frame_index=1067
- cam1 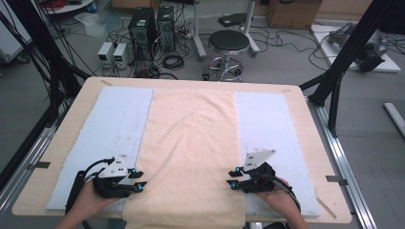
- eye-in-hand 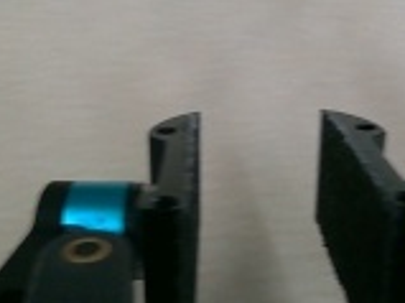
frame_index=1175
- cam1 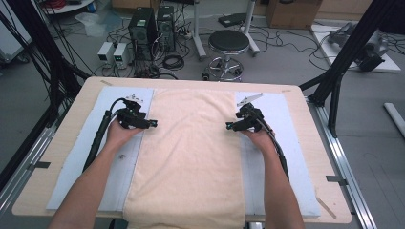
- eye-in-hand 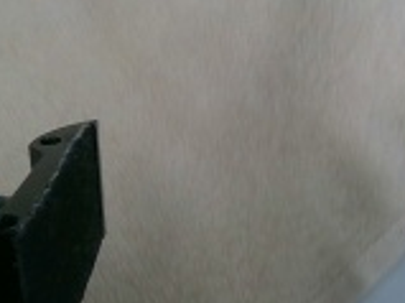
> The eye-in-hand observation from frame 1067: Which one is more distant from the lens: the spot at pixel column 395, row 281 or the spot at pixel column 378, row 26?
The spot at pixel column 378, row 26, by depth.
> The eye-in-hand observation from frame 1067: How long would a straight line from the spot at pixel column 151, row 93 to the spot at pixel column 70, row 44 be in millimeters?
About 33 mm, straight-line.
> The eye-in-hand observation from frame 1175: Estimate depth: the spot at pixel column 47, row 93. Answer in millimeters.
Somewhere near 141 mm.
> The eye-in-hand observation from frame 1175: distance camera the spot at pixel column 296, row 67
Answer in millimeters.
Around 144 mm.
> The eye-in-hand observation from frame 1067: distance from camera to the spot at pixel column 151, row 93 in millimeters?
It's 163 mm away.
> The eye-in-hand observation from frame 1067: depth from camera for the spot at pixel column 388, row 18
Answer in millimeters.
It's about 162 mm away.
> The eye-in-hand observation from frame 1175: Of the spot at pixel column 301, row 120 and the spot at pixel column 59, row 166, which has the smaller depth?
Looks like the spot at pixel column 59, row 166.
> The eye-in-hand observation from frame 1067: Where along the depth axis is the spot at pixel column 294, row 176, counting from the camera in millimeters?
Close to 150 mm.
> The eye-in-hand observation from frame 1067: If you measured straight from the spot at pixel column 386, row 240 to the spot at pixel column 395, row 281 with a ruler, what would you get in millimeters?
It comes to 6 mm.
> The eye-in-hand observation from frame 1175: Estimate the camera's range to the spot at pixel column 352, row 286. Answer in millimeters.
About 121 mm from the camera.
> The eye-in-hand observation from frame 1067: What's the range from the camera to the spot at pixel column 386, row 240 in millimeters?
Looks like 77 mm.
